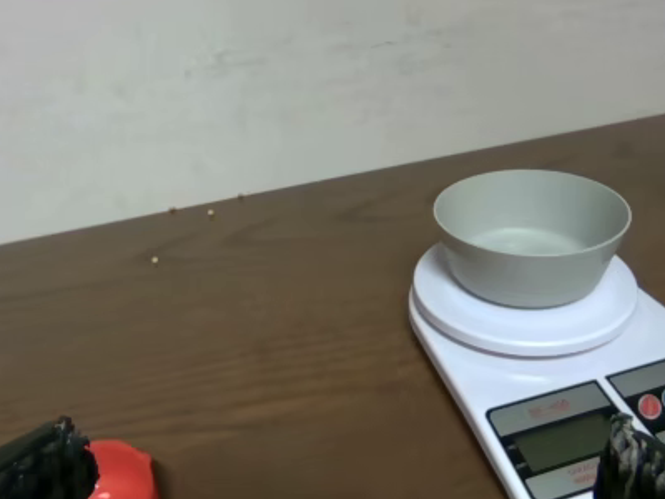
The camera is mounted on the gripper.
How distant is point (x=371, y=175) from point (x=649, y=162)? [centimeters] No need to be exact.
30
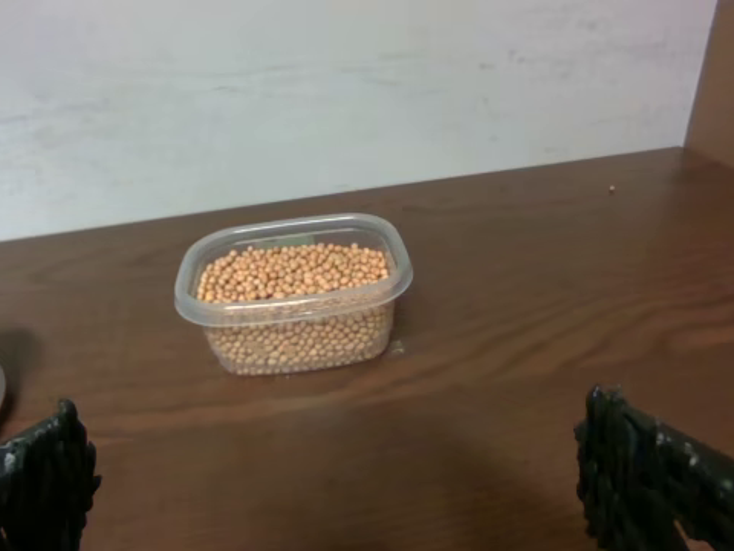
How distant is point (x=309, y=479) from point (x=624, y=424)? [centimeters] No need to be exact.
22
